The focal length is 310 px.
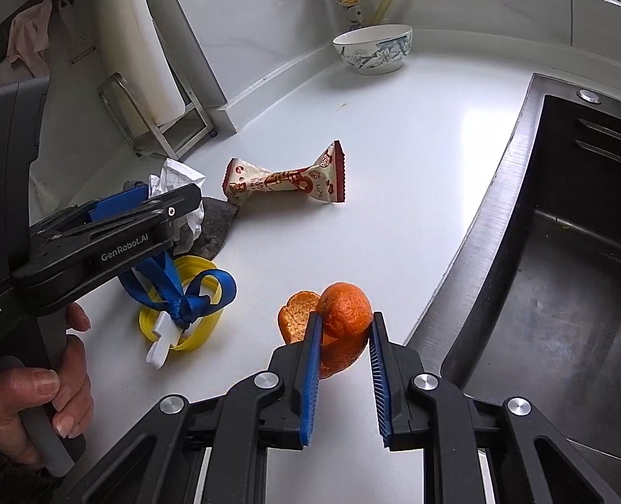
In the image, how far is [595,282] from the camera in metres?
0.278

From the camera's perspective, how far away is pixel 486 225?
0.177m

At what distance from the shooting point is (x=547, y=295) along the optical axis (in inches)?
11.84

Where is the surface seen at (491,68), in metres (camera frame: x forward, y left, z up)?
(0.312, -0.243, 0.259)

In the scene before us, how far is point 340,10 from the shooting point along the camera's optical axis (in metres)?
0.401

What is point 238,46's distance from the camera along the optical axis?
0.342 metres

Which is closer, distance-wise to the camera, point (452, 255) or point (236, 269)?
point (452, 255)

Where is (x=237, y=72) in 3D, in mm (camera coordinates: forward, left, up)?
(361, 107, 246)

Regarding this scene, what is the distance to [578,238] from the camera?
0.321m

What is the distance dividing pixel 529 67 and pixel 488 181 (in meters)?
0.292

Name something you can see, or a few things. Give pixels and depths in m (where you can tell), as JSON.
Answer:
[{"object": "dark sink", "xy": [615, 262]}, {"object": "orange peel", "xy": [345, 307], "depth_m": 0.104}]

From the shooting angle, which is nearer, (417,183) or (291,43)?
(417,183)

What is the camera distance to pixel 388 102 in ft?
1.028

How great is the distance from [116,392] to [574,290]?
518mm

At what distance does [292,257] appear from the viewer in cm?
21.6

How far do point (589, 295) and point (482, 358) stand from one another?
0.184 metres

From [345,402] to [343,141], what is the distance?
237mm

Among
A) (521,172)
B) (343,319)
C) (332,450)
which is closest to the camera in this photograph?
(343,319)
